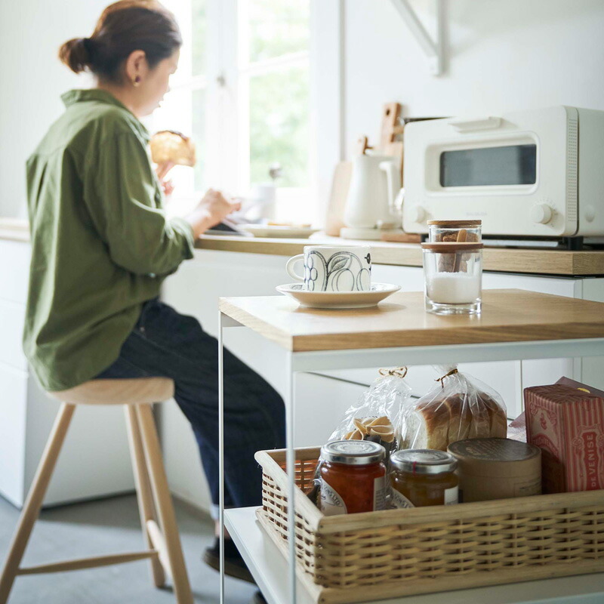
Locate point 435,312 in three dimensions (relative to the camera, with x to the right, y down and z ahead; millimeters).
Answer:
(144, 12, 846)

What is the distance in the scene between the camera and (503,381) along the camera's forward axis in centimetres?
139

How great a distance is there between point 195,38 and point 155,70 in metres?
1.49

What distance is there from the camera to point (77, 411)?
272 cm

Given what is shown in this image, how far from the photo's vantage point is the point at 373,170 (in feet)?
6.55

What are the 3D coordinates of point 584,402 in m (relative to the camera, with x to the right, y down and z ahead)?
(0.31, 0.11, 0.86)

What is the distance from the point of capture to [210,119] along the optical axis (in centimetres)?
315

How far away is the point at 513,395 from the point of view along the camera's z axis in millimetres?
1378

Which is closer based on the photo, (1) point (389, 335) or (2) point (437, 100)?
(1) point (389, 335)

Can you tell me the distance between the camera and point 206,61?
3137 millimetres

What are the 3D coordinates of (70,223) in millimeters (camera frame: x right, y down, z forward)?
(-500, -170, 1686)

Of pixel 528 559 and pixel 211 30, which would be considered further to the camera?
pixel 211 30

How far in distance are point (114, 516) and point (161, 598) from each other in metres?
0.61

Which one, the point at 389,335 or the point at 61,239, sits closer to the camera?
the point at 389,335

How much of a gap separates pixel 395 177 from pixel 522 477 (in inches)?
50.6

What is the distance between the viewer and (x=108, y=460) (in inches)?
109

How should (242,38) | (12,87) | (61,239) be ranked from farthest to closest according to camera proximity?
1. (12,87)
2. (242,38)
3. (61,239)

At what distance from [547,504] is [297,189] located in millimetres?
2183

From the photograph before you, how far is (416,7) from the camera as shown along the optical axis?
2141 mm

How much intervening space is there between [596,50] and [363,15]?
86 centimetres

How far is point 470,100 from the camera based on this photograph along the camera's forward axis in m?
2.01

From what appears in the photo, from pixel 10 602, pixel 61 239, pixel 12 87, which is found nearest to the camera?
pixel 61 239

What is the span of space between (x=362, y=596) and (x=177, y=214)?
2.68 m
